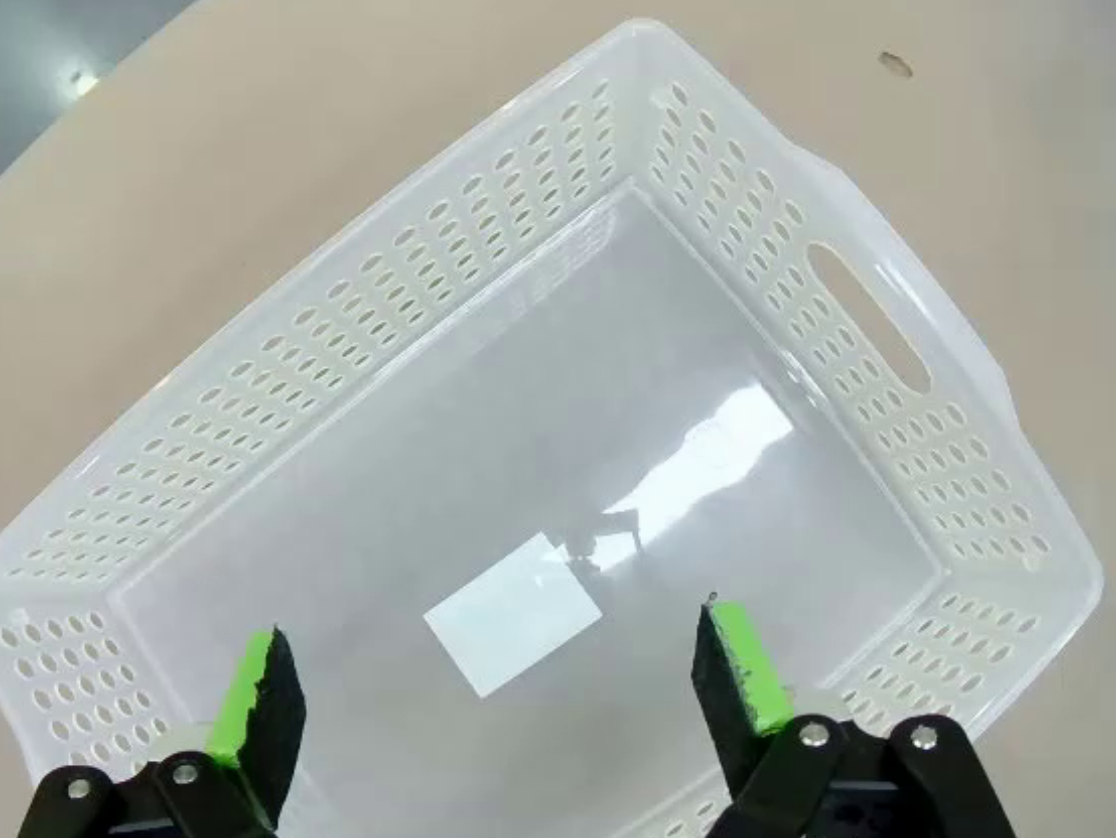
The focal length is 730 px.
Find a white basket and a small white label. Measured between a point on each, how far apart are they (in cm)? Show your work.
White basket: at (625, 222), depth ≈ 25.2 cm
Small white label: at (526, 605), depth ≈ 24.0 cm
Gap across the image ≈ 13.8 cm
Depth gap = 25.2 - 24.0 = 1.2 cm
Distance = √(gap across the image² + depth gap²) = √(13.8² + 1.2²) = 13.9 cm
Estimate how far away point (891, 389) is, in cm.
19.7
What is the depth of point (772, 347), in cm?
23.8
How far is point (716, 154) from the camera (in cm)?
19.9
